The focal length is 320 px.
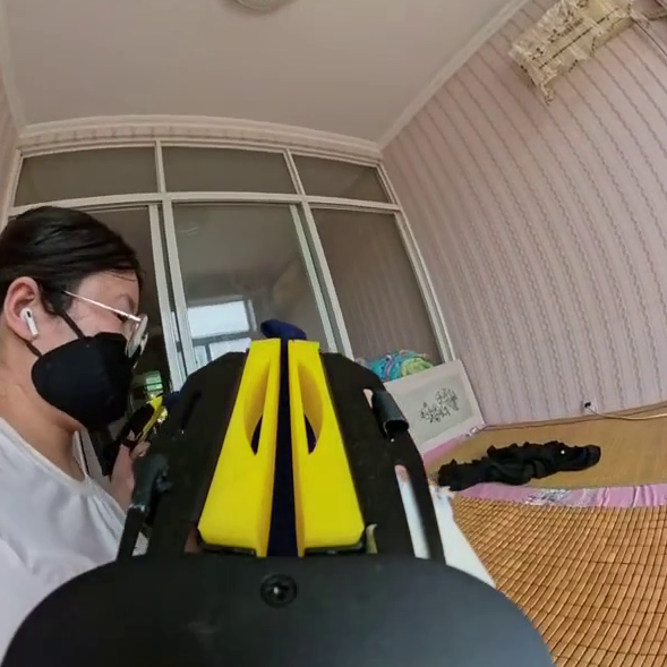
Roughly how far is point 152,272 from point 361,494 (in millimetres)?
1696

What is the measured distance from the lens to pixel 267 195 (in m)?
1.864

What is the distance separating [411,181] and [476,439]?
1.890 m

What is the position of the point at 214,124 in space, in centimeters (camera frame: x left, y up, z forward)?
(74.1, 141.1, 176.1)

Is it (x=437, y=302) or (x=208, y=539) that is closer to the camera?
(x=208, y=539)

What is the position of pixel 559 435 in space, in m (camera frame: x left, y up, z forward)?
(-1.187, -0.502, 1.386)

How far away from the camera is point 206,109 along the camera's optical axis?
1.664 m

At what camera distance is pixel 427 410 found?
1.890 m

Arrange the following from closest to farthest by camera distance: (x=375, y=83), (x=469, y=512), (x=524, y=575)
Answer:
(x=524, y=575) < (x=469, y=512) < (x=375, y=83)

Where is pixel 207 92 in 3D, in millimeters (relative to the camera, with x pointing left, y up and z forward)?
(711, 1501, 1533)

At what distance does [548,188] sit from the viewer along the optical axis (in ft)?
4.957

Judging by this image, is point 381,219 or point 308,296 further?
point 381,219

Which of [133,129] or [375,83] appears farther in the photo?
[375,83]

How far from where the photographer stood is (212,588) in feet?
0.132

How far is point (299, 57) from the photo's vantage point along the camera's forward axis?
147.5 centimetres

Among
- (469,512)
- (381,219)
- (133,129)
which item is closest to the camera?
(469,512)

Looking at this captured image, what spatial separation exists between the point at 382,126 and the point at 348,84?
0.582 m

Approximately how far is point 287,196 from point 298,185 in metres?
0.175

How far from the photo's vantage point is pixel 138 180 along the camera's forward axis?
1.506 m

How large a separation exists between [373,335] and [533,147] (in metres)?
1.595

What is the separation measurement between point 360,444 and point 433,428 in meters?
1.960

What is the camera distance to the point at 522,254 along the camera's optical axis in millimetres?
1742

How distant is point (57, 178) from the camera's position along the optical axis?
1265mm
